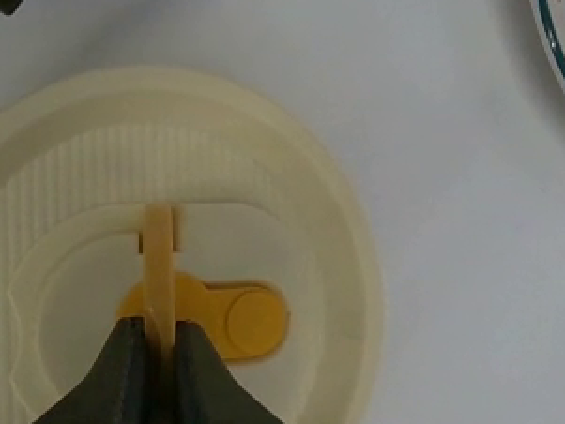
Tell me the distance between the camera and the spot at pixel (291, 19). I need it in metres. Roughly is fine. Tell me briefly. 0.24 meters.
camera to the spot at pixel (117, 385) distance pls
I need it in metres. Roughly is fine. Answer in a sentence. The camera is 0.10 meters from the spot at pixel (117, 385).
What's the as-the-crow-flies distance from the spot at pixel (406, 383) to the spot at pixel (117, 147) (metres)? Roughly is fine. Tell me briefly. Estimated: 0.15 meters.
